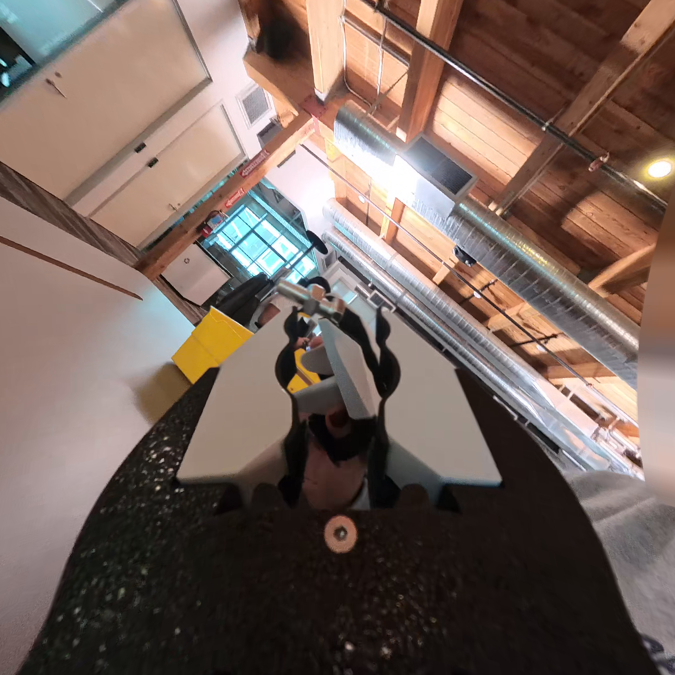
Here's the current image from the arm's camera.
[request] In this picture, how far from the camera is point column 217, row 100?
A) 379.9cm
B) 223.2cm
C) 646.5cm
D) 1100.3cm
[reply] A
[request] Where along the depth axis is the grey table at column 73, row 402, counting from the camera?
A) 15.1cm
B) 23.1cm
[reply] B
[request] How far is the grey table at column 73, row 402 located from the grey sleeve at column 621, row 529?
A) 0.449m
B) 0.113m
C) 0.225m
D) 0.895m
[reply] A
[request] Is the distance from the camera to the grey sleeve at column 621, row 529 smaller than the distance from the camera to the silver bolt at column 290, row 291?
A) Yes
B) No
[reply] B
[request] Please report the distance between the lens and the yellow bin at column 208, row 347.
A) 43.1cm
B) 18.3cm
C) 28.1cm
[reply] A
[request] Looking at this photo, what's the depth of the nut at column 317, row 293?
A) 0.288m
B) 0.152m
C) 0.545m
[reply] B
